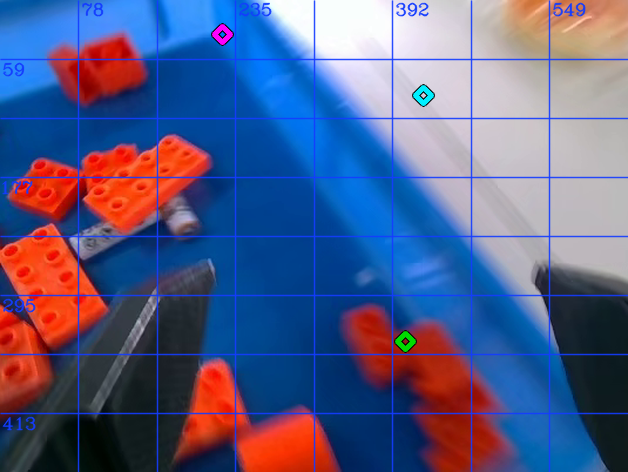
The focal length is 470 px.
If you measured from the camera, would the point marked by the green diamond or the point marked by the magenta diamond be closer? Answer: The point marked by the green diamond.
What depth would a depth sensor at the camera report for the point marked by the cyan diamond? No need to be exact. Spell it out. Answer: Twelve inches.
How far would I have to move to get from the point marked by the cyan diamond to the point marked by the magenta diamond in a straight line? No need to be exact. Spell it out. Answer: Five inches.
